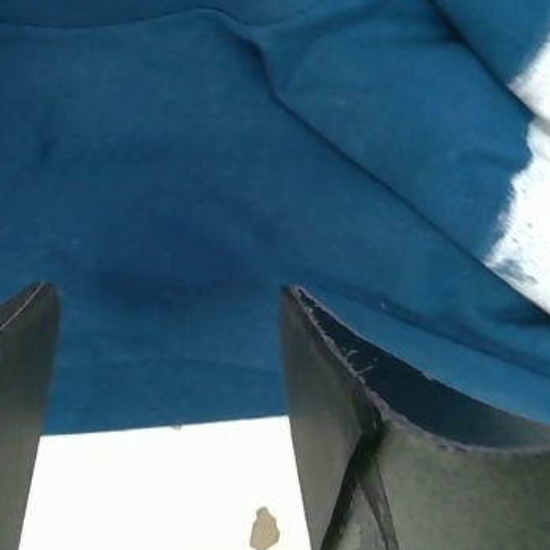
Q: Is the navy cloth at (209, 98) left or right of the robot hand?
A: Going by the photo, right.
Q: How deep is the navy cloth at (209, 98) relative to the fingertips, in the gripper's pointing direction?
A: It's 63 millimetres.
